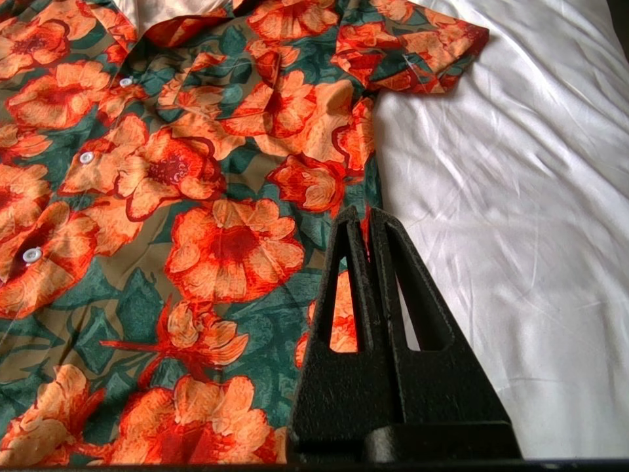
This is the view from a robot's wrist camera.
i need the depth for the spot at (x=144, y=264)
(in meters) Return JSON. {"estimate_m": 0.328}
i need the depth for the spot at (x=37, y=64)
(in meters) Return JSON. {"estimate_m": 0.474}
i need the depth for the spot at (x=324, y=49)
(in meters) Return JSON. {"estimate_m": 0.457}
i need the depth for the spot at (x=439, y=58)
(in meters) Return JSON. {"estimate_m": 0.442}
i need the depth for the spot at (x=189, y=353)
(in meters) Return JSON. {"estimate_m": 0.288}
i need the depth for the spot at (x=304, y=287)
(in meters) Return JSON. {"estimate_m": 0.311}
